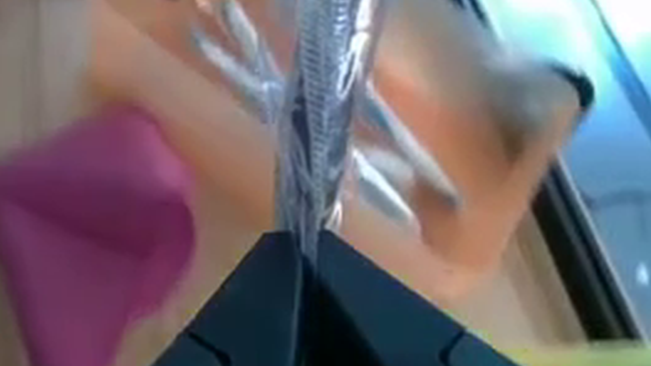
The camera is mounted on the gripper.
**Which one is deeper in the image, pixel x=172, y=107 or pixel x=454, y=6?
1. pixel x=172, y=107
2. pixel x=454, y=6**
2

**Does pixel x=553, y=194 lie beyond 100 cm of the camera?
1. No
2. Yes**
1

**Along the viewing direction, how far away is pixel x=412, y=297?
1. 4 cm
2. 8 cm**
2

**Quick one: depth of pixel x=157, y=320?
1. 78 cm
2. 19 cm
3. 39 cm**
3

**distance from pixel x=258, y=147 to pixel x=553, y=194?
1. 11 cm
2. 75 cm
3. 39 cm
4. 21 cm**
4

**For the log: distance between pixel x=412, y=297 and pixel x=157, y=320?
1. 19 cm
2. 11 cm
3. 32 cm
4. 56 cm**
3

